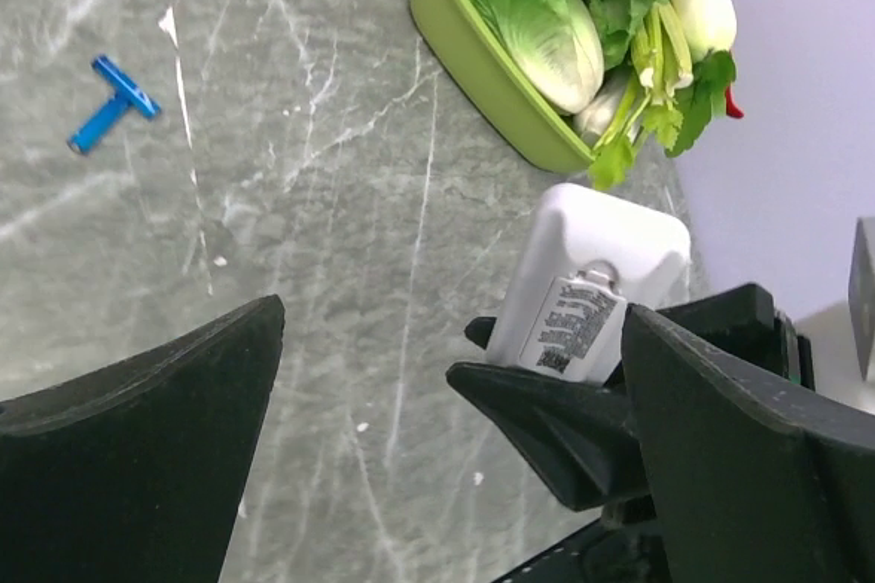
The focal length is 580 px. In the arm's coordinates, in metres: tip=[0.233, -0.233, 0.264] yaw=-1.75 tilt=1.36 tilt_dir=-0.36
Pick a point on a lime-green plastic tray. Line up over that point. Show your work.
Lime-green plastic tray: pixel (448, 21)
Spot straight below the gripper: (180, 407)
Offset right in the image ≈ 0.126 m
Offset up in the image ≈ 0.316 m
Image right, in the arm's axes = (cos(yaw), sin(yaw)) = (cos(-1.75), sin(-1.75)) = (-0.178, -0.984)
Image up, in the arm's axes = (-sin(yaw), cos(yaw)) = (0.984, -0.178)
Move = offset right · image right + offset up · image up = 0.126 · (-0.178, -0.984) + 0.316 · (0.984, -0.178) = (0.289, -0.180) m
Target = tip + move = (0.233, -0.233) + (0.289, -0.180) = (0.522, -0.413) m
Distance to move = √(0.289² + (-0.180)²) = 0.340 m
Lined up already (within 0.02 m)? 0.340 ≥ 0.02, so no
